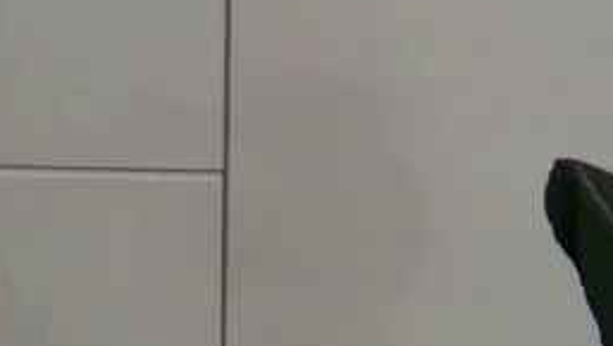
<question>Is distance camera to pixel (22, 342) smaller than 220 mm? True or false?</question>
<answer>false</answer>
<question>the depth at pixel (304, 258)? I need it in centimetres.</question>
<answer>41.6 cm</answer>
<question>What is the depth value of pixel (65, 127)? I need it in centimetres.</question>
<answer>35.6 cm</answer>
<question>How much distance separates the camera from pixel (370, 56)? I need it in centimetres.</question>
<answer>35.0 cm</answer>
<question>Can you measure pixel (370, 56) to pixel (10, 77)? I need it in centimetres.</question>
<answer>16.2 cm</answer>
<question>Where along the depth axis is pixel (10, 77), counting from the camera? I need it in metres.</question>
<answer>0.338 m</answer>
